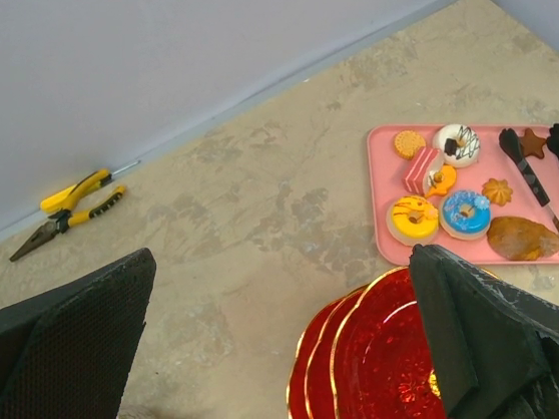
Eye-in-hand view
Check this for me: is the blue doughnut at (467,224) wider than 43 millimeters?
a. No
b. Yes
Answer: b
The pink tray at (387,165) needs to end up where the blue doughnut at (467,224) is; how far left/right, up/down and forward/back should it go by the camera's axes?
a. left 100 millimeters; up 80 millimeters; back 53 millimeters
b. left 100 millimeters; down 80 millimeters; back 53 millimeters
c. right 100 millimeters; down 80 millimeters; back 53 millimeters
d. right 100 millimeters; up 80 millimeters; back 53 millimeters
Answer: c
